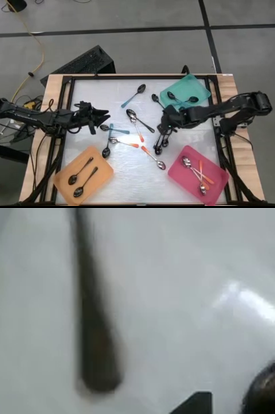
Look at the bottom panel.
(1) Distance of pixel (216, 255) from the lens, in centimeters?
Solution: 19.9
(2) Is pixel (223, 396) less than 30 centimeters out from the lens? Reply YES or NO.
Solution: YES
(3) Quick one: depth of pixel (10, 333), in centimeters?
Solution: 21.7
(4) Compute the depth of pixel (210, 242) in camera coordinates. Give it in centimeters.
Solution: 20.1
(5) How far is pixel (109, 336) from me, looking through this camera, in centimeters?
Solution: 20.1
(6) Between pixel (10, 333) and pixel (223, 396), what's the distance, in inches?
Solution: 4.1
